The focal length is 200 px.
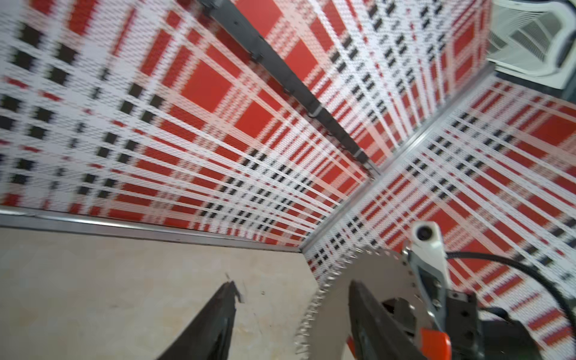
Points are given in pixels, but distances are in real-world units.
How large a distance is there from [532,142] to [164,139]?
0.965 meters

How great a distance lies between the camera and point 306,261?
860mm

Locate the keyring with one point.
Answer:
[431, 256]

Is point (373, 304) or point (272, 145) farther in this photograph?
point (272, 145)

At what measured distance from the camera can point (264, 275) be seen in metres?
0.632

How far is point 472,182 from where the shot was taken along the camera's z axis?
0.642 m

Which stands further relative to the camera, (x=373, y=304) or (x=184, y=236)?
(x=184, y=236)

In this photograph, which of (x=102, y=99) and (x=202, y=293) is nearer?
(x=102, y=99)

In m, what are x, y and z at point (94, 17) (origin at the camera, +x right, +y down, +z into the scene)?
(-0.260, -0.196, 0.265)

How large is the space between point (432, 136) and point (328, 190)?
0.422m

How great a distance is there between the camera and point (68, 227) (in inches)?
14.76

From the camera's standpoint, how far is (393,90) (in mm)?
572

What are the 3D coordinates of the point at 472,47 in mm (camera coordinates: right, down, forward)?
(533, -363, 600)

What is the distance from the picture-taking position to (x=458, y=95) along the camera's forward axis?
710 millimetres

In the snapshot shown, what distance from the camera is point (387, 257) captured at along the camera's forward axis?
8.40 inches

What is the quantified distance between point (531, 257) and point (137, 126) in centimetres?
95.9

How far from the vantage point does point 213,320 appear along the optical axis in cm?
7.1

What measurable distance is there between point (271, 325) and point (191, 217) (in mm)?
348
